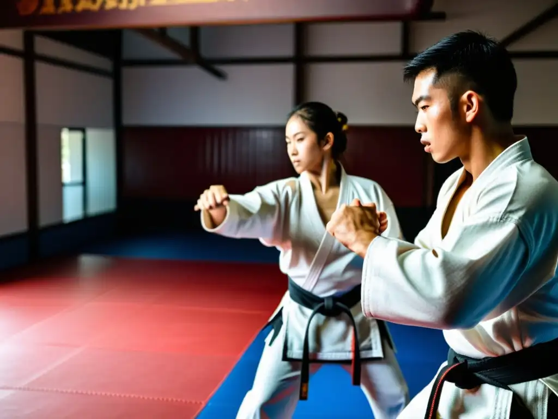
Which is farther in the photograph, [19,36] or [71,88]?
[71,88]

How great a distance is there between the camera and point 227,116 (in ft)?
29.2

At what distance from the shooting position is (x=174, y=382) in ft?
10.2

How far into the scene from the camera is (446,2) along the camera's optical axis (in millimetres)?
8234

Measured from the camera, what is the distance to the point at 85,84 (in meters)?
7.93

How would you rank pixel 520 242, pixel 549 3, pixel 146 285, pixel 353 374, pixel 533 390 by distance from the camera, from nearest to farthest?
pixel 520 242, pixel 533 390, pixel 353 374, pixel 146 285, pixel 549 3

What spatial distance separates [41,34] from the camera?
6.71 metres

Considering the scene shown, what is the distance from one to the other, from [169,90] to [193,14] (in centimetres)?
609

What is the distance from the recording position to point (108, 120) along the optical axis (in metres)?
8.76

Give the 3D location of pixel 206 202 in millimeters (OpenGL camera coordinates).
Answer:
(-241, 23, -1821)

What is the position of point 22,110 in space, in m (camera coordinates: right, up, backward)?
(-3.02, 1.16, -6.43)

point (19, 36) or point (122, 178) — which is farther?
point (122, 178)

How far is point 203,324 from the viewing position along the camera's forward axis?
4.23 m

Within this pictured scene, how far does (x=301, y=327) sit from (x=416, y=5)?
1.75 meters

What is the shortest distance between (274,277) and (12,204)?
3142 millimetres

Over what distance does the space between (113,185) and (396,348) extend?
21.3 feet

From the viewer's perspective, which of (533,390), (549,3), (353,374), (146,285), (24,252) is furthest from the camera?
(549,3)

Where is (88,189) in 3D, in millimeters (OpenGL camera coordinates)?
(-2906, 312, -8344)

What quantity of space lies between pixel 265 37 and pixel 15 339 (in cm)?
632

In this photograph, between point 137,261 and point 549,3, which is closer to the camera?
point 137,261

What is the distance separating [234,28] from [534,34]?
4517 mm

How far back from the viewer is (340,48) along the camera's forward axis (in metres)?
8.52

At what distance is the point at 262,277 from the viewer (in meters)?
5.81
